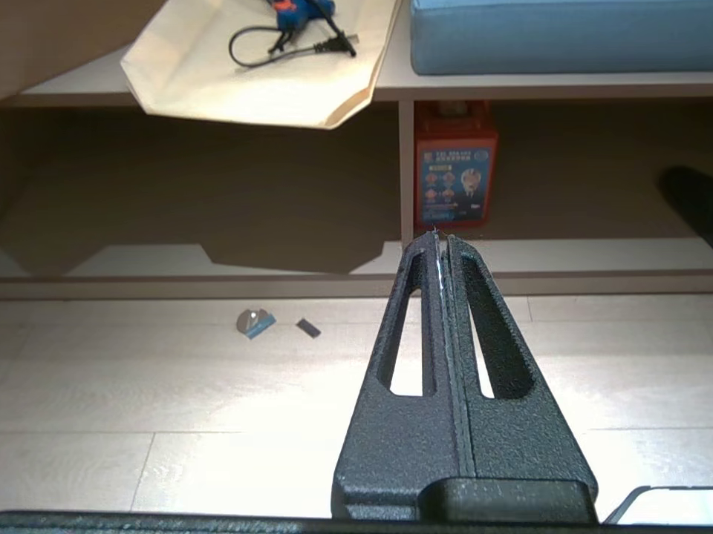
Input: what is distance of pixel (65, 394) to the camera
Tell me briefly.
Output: In this image, the depth of pixel (65, 394) is roughly 83.8 centimeters.
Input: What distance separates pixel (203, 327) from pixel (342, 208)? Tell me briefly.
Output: A string stretched from pixel (203, 327) to pixel (342, 208) would measure 33.4 centimeters.
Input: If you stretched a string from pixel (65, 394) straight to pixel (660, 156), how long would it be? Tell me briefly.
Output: The distance of pixel (65, 394) from pixel (660, 156) is about 120.7 centimeters.
